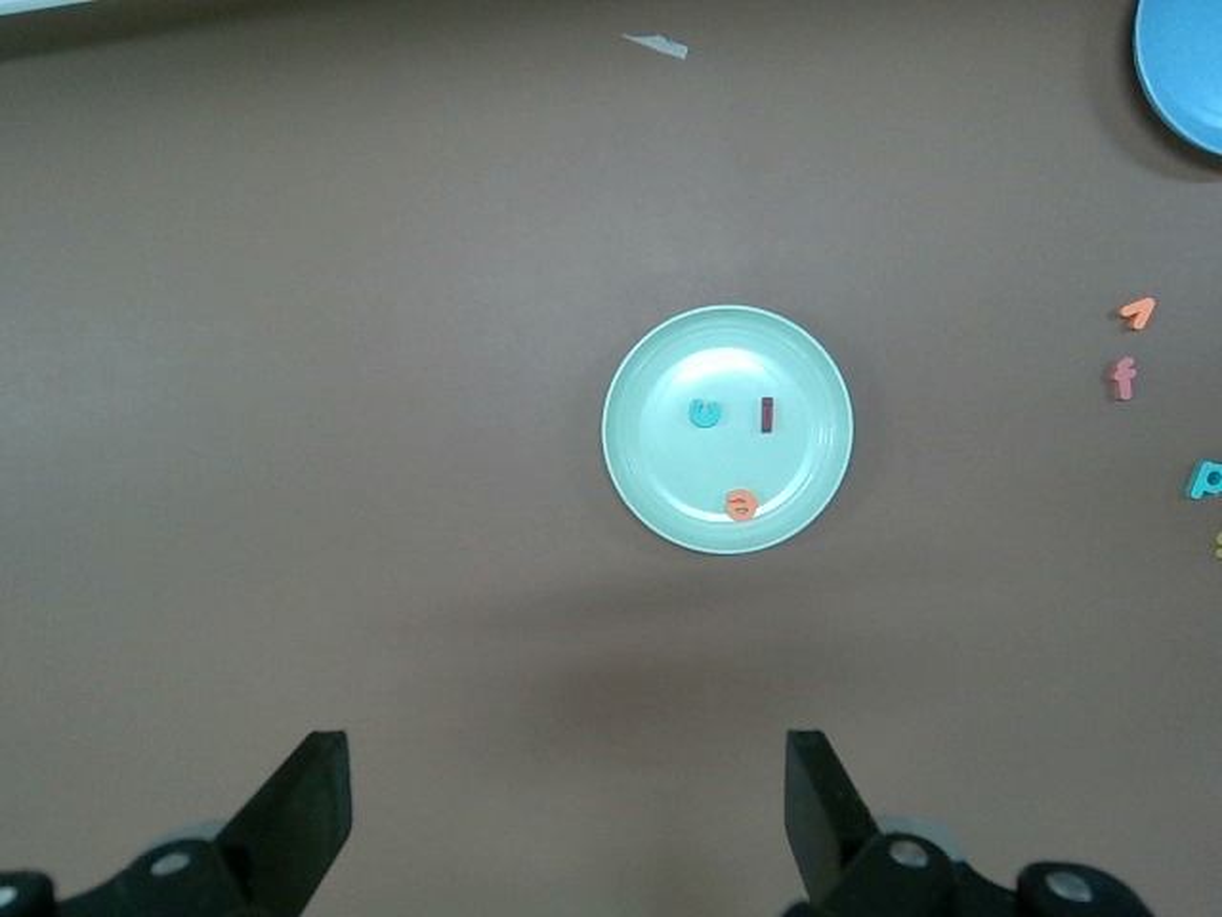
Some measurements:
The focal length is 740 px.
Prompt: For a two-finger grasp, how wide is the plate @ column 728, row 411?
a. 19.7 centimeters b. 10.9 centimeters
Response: a. 19.7 centimeters

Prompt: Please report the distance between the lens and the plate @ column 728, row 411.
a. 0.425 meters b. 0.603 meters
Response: b. 0.603 meters

